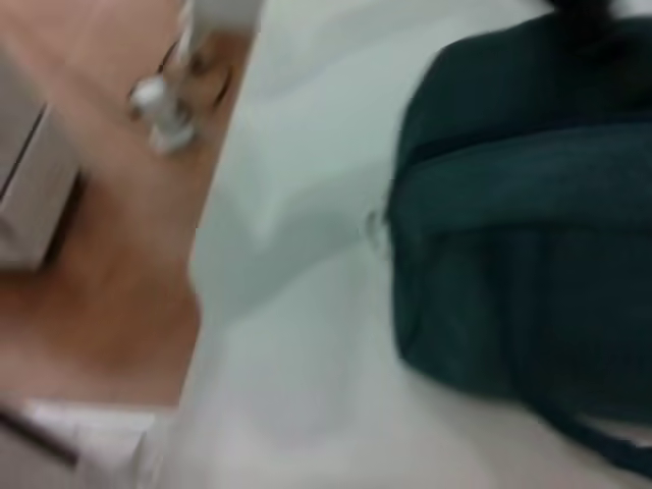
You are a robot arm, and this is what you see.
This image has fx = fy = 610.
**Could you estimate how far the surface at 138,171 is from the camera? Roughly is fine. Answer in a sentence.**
The estimated depth of the surface at 138,171 from the camera is 166 cm.

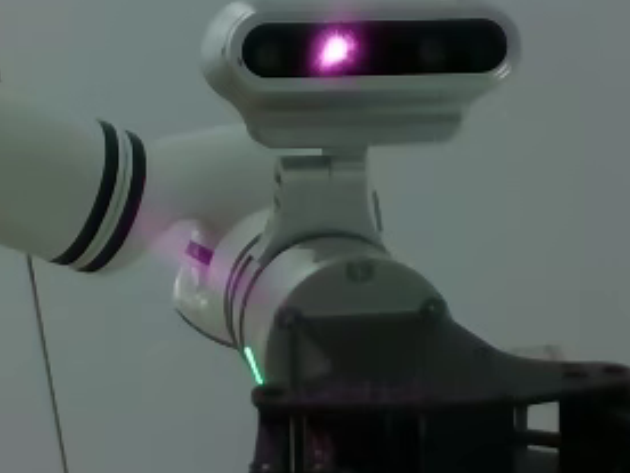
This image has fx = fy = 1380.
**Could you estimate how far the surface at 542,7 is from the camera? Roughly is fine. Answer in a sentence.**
The estimated depth of the surface at 542,7 from the camera is 143 cm.

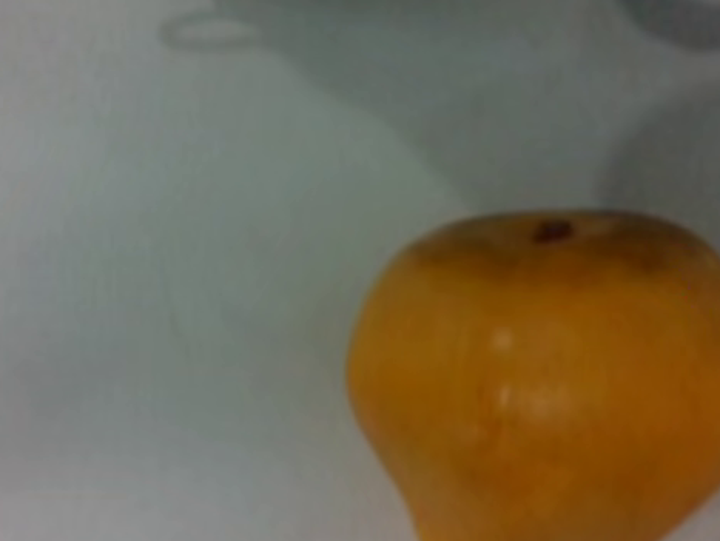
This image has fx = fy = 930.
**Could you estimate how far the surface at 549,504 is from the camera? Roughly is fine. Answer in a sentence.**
The estimated depth of the surface at 549,504 from the camera is 16 cm.

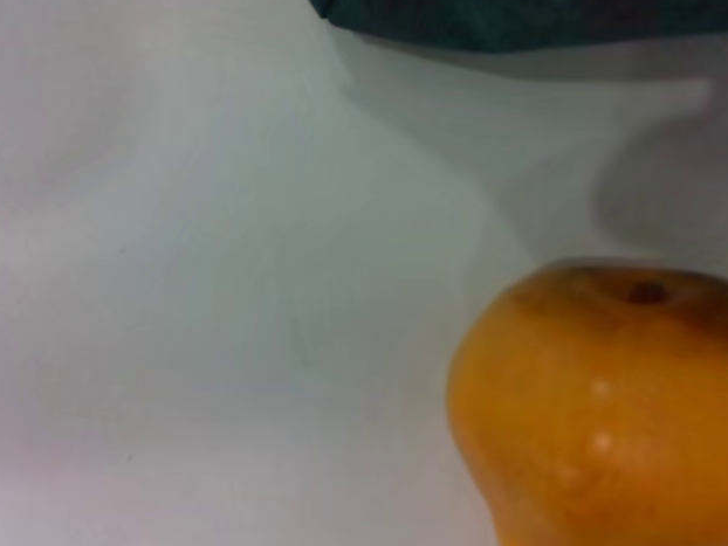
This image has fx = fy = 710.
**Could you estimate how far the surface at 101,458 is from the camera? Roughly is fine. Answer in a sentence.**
The estimated depth of the surface at 101,458 from the camera is 20 cm.

